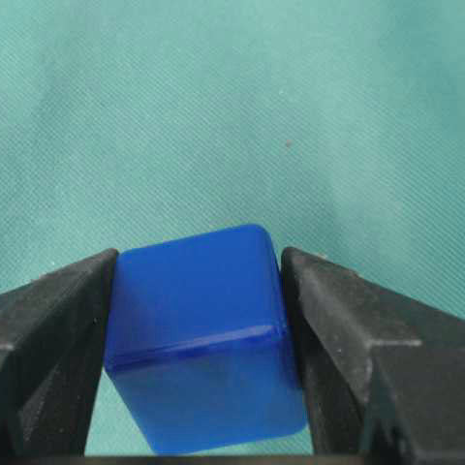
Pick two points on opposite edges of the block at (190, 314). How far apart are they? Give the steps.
True size: about 4.8 cm
Endpoints: (175, 240), (217, 446)
Size in pixels = sqrt((217 - 175)^2 + (446 - 240)^2) = 210 px
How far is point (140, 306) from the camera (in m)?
0.135
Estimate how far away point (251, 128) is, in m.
0.219
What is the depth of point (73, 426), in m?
0.123
